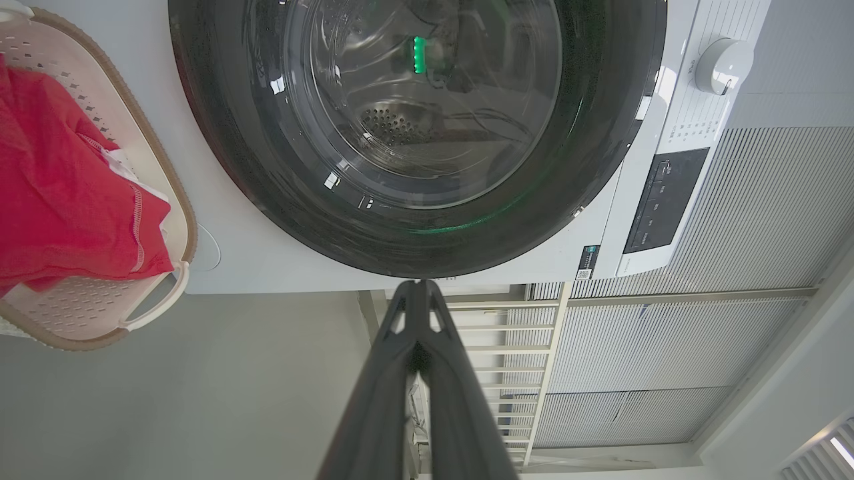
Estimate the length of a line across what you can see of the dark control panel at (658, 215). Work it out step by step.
Physical size: about 14.6 cm
Opposite edges: (645, 250), (682, 151)
Apparent size = sqrt((682 - 645)^2 + (250 - 151)^2) = 106 px
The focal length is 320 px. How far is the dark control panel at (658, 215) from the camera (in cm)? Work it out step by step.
Distance = focal length * physical size / apparent size = 320 * 14.6 / 106 = 44.1 cm
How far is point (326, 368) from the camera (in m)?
1.12
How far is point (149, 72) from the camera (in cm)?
33.1
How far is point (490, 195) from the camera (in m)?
0.39
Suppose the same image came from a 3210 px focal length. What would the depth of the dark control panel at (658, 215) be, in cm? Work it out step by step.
Distance = focal length * physical size / apparent size = 3210 * 14.6 / 106 = 442.1 cm
